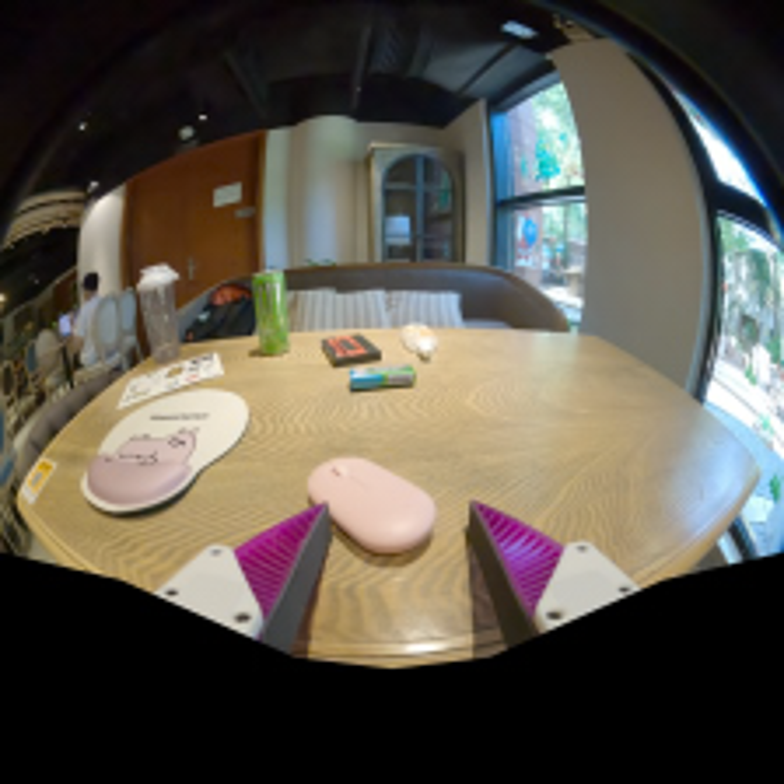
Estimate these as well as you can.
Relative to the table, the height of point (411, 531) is 1 inch.
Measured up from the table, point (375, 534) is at 1 inch.
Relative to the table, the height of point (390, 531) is 1 inch.
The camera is 7 inches above the table.
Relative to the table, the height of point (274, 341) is 1 inch.
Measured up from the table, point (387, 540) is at 1 inch.
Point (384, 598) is 0 inches above the table.
